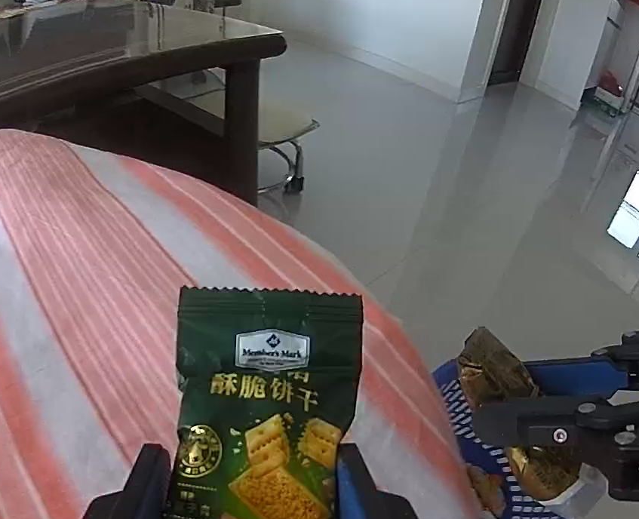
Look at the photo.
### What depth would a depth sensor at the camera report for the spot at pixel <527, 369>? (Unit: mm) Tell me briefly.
Close to 182mm.

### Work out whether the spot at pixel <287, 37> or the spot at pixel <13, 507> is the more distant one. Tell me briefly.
the spot at pixel <287, 37>

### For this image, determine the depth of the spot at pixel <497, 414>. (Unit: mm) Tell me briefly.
About 154mm.

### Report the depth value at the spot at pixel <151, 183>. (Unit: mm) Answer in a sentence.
It's roughly 337mm from the lens.

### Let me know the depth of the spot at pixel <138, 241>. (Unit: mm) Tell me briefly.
About 279mm from the camera.

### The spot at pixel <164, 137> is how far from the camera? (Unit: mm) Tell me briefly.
Around 914mm.

